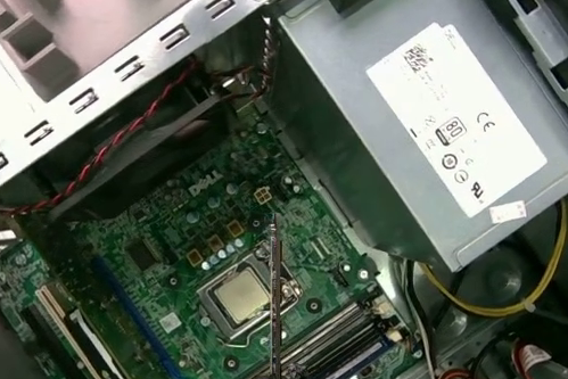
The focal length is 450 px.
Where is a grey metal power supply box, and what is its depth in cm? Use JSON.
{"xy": [429, 123], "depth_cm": 19.4}
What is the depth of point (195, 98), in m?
0.198
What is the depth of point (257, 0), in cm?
18.0
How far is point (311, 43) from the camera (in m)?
0.194
